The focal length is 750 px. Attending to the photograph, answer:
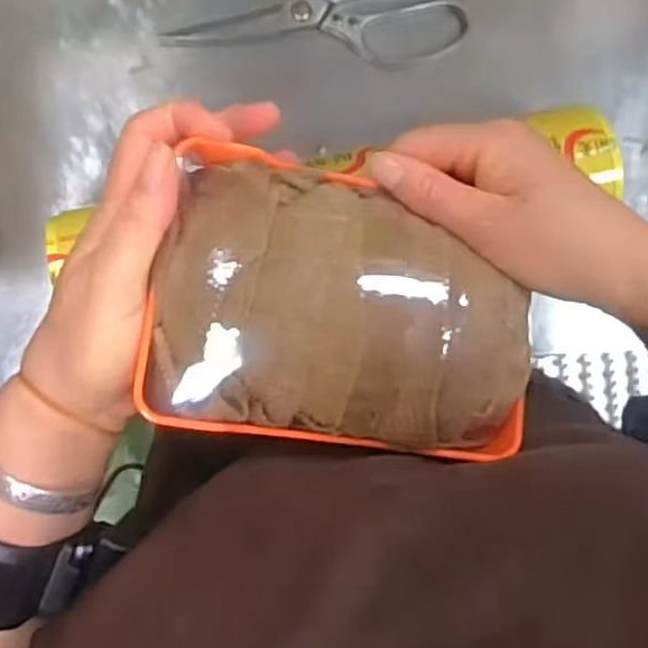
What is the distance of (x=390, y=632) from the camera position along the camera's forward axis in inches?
9.46

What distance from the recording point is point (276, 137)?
1.841 feet

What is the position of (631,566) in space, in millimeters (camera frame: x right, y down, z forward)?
(98, 77, 244)

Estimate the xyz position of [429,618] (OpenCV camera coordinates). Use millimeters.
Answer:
(33, 92, 242)

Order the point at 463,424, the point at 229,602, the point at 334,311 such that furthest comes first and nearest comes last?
1. the point at 463,424
2. the point at 334,311
3. the point at 229,602

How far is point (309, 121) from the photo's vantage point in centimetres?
56.1

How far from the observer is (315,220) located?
29.8cm

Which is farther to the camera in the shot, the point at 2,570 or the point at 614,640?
the point at 2,570

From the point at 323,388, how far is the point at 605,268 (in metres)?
0.127

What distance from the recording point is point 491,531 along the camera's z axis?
26.3cm

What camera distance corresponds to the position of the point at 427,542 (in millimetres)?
264

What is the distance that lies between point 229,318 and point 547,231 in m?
0.137

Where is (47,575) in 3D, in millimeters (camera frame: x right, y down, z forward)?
(-119, 108, 327)

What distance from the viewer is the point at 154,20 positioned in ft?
1.711

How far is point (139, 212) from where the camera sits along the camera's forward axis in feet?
0.915

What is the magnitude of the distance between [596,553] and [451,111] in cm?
41.0

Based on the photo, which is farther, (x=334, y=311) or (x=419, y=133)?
(x=419, y=133)

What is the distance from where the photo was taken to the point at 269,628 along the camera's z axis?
0.248m

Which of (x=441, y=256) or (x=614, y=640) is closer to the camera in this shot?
(x=614, y=640)

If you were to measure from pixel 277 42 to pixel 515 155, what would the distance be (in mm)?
285

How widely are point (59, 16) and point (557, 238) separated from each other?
0.397 meters

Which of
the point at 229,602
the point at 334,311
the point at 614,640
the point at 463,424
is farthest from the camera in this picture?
the point at 463,424

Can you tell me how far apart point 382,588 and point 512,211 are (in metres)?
0.157
